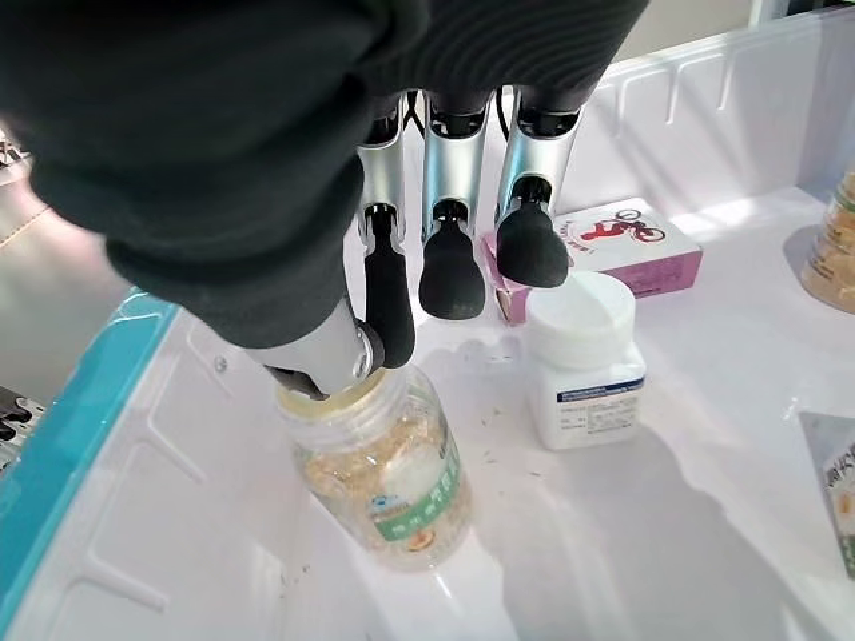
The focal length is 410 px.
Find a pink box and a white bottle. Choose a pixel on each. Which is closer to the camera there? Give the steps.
Pink box: at (621, 239), depth ~ 24.1 cm
White bottle: at (585, 363), depth ~ 14.6 cm
Depths: 14.6 < 24.1
Closer to the camera: white bottle
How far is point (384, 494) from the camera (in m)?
0.122
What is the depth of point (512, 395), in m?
0.204
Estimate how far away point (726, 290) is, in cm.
22.6
